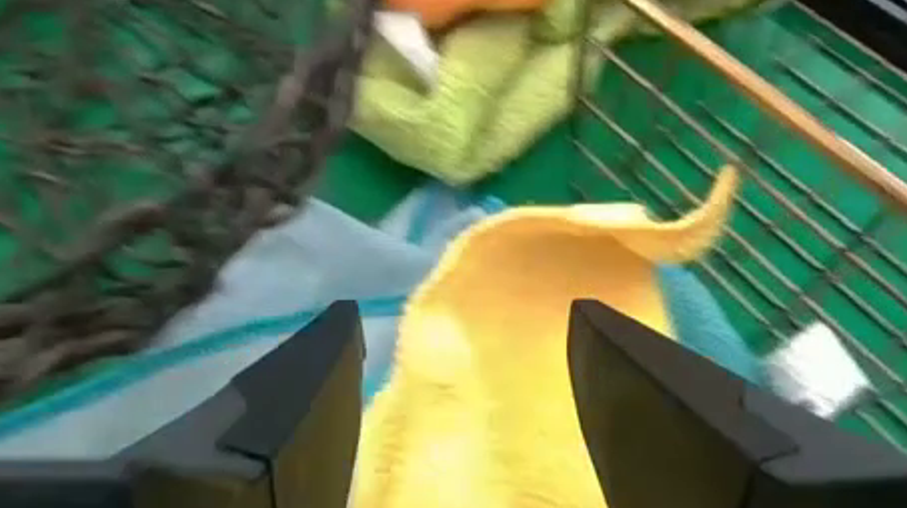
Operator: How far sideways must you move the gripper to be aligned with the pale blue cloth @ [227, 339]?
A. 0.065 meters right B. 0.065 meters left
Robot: B
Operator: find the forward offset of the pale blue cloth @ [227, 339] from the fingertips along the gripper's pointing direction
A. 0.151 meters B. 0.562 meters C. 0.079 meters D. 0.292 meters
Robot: C
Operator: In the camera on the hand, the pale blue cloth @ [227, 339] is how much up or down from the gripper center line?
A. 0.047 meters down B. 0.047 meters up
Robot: A
